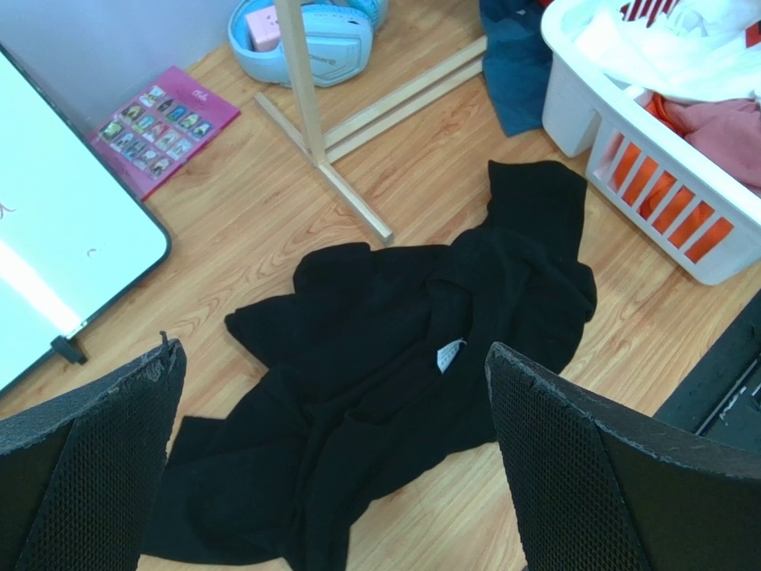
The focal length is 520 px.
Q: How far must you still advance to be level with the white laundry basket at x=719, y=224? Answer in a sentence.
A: The white laundry basket at x=719, y=224 lies ahead of the gripper tips, along the gripper axis, by 24.8 cm.
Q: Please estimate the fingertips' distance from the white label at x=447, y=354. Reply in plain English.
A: Straight-line range from the fingertips to the white label at x=447, y=354: 30.7 cm.
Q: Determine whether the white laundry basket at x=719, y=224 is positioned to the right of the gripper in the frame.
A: yep
